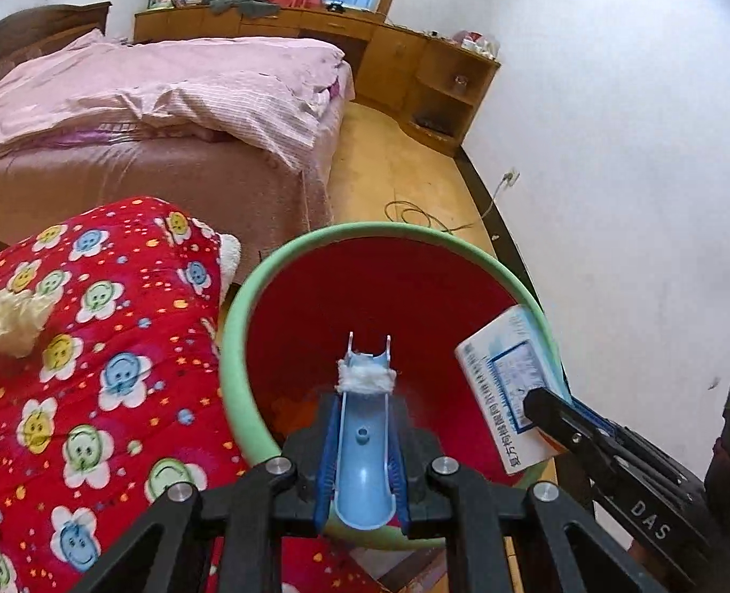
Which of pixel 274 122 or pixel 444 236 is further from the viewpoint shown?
pixel 274 122

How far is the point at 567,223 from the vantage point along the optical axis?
3.355 ft

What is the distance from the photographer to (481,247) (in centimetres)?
145.1

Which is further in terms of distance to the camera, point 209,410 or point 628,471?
point 209,410

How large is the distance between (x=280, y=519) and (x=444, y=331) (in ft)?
0.939

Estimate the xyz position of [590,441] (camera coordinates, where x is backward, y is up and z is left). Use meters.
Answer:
(-0.110, -0.062, -0.101)

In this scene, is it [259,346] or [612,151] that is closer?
[259,346]

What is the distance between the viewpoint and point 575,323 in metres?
0.923

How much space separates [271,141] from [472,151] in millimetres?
1731

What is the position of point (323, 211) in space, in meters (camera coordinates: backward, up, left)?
(-0.694, 0.185, 0.089)

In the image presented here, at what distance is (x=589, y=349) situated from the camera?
840 millimetres

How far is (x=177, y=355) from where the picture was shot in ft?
0.549

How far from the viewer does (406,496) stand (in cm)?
6.9

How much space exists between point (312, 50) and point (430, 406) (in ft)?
5.199

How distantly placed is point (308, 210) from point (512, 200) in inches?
44.82

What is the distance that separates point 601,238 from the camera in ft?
2.812

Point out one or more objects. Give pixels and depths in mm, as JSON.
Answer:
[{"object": "rigid blue plastic trough", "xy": [365, 447], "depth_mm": 101}, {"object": "cotton wad", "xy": [367, 379], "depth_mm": 117}, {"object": "red bin", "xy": [266, 287], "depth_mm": 204}]

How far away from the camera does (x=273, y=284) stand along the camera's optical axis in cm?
21.4
